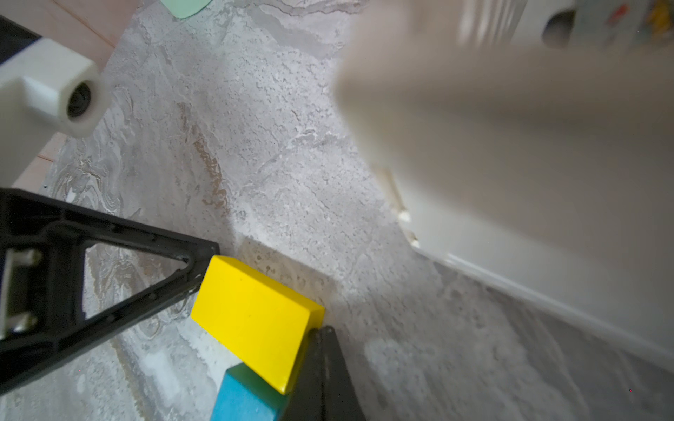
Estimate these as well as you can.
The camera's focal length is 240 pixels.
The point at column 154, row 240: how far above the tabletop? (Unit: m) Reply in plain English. It's 0.032 meters up.
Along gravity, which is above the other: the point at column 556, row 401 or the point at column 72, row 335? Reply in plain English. The point at column 72, row 335 is higher.
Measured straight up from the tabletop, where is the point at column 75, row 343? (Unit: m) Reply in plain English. Its height is 0.052 meters.
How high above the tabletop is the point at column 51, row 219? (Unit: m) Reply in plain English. It's 0.066 meters up.
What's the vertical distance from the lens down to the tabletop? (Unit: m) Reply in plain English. The camera is at 0.101 meters.
